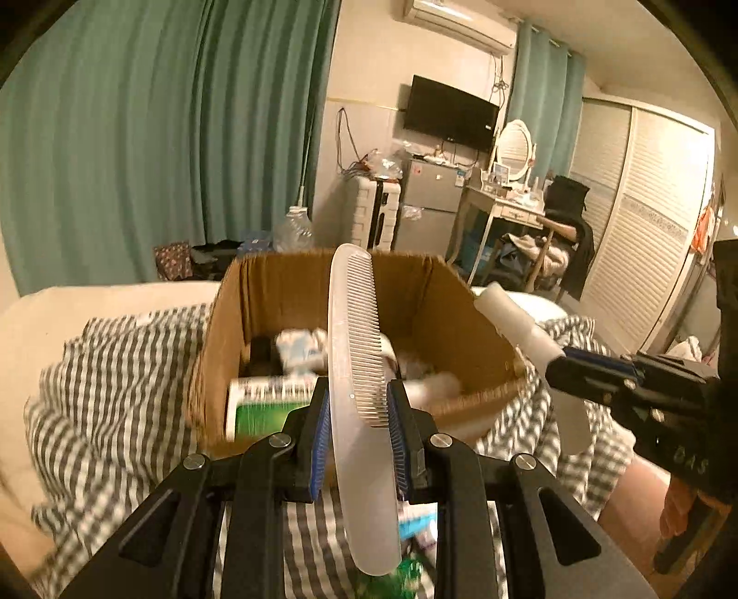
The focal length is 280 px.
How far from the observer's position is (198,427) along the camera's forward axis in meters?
0.152

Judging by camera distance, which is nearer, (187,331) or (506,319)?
(506,319)

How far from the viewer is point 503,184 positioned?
1785mm

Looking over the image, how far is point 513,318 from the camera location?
0.444 feet

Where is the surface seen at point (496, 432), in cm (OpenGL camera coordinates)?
(18.2, -15.4, -32.0)

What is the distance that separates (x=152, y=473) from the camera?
0.692 feet

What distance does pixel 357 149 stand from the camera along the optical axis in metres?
1.721

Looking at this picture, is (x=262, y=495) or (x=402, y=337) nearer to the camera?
(x=262, y=495)

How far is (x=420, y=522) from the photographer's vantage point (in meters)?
0.218

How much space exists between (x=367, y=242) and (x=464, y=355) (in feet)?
4.934

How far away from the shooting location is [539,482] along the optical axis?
2.03 inches

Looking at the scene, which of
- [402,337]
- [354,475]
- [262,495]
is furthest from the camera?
[402,337]

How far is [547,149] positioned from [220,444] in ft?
9.088

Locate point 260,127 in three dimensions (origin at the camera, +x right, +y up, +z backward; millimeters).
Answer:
(-668, 1287, -1545)

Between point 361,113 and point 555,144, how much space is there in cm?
172.2

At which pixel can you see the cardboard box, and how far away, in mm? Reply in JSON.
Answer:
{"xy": [455, 318], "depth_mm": 333}

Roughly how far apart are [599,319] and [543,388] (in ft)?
7.236

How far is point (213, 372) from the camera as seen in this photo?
207mm
